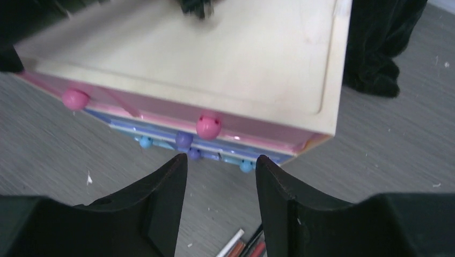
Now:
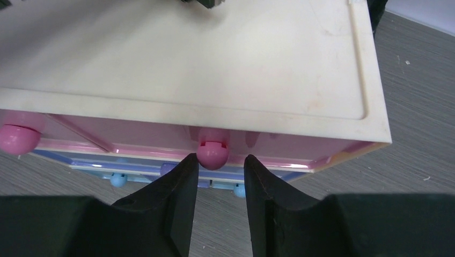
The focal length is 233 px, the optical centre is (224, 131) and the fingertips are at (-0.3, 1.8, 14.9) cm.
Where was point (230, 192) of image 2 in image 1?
[237, 167]
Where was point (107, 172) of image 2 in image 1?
[137, 134]
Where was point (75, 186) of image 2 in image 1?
[113, 143]
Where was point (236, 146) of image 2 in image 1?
[227, 124]
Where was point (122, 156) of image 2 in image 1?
[144, 122]
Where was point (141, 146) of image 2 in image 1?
[157, 116]
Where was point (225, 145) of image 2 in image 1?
[218, 121]
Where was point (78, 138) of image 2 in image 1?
[115, 104]
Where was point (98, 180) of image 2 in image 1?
[131, 141]
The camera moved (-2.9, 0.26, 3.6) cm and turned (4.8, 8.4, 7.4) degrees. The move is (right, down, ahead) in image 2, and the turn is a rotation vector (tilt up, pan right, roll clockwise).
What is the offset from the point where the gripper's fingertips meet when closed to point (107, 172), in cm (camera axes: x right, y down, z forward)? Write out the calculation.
Match in image 1: (137, 134)
Lens distortion: small, but there's too little parallax to triangulate reliably
Depth ≈ 26.6 cm
Right of the camera ≈ -13.6 cm
Down from the camera ≈ 4.7 cm
From the fingertips = (right, down, depth) - fingertips = (-13.6, 4.7, 26.6) - (-0.3, 1.8, 14.9) = (-13.3, 2.9, 11.7) cm
If I closed now, would that point be between the fingertips? no
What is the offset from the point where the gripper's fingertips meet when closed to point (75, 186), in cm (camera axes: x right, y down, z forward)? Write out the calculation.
Match in image 1: (113, 143)
Lens distortion: small
Corrected for the turn = (113, 143) rotated by (-4.8, -8.4, -7.4) degrees = (70, 183)
Shift in x = 70 - 75 = -5 px, too small to triangulate
Depth ≈ 31.2 cm
Right of the camera ≈ -20.2 cm
Down from the camera ≈ 7.5 cm
From the fingertips = (right, down, depth) - fingertips = (-20.2, 7.5, 31.2) - (-0.3, 1.8, 14.9) = (-19.9, 5.7, 16.3) cm
If I closed now, would that point be between the fingertips? no
